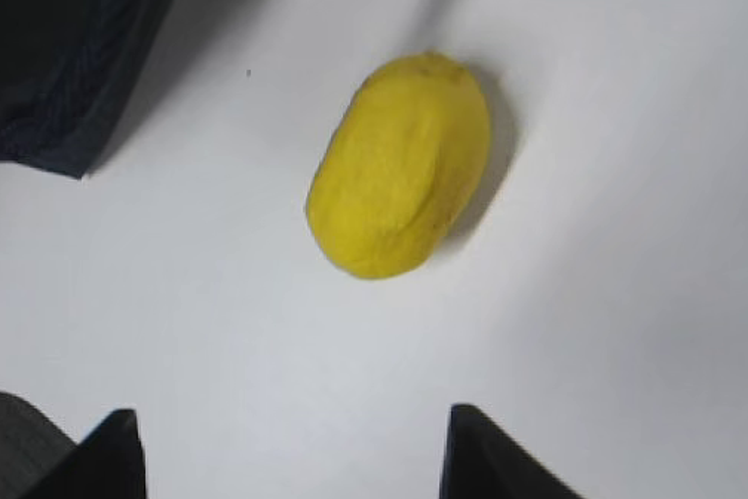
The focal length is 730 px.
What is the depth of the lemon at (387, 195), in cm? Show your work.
Actual size ≈ 6.8 cm
Edge pixels: (347, 273), (459, 61)
Size in the image = √((459 − 347)² + (273 − 61)²) = 240 px
Distance = focal length × actual size ÷ size in the image = 730 × 6.8 ÷ 240 = 20.7 cm
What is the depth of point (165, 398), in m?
0.314
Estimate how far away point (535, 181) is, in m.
0.224
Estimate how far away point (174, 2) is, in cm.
27.0
